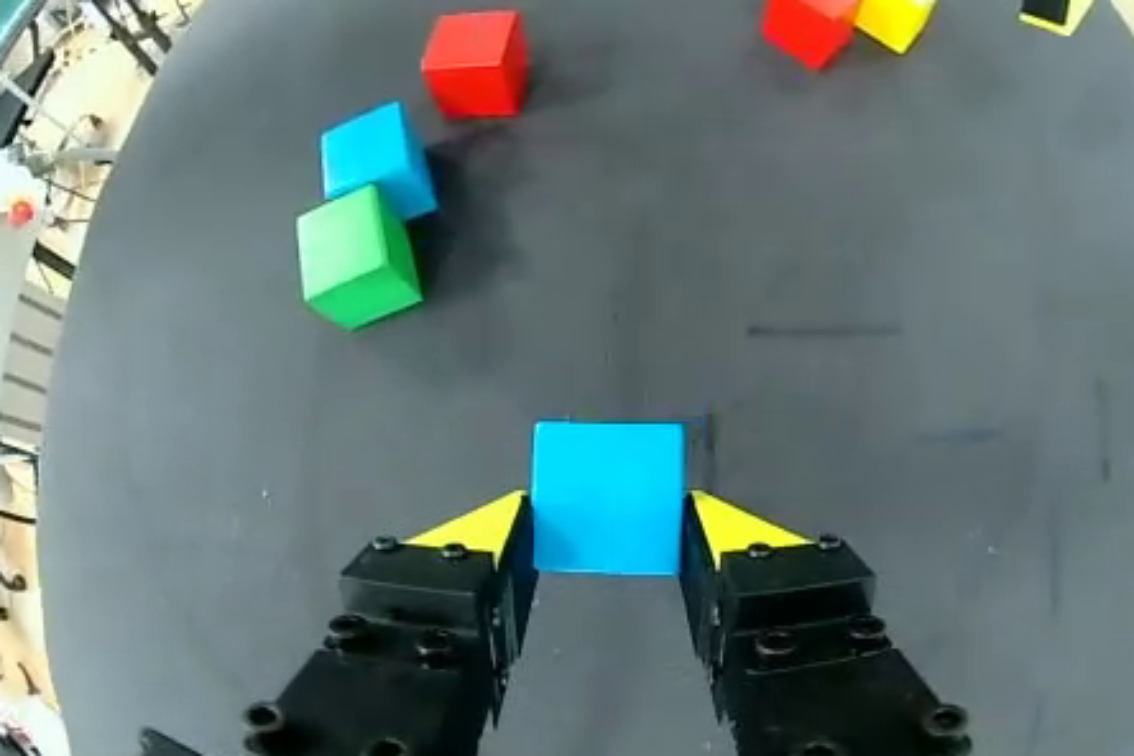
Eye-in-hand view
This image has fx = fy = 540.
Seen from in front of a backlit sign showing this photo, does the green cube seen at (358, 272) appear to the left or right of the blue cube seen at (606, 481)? left
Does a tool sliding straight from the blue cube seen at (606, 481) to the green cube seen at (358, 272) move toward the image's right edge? no
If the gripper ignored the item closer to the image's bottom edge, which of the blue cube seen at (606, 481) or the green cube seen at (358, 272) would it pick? the green cube
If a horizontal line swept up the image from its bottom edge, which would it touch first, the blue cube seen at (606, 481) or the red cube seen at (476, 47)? the blue cube
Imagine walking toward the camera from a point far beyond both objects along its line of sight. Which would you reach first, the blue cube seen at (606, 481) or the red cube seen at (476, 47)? the red cube
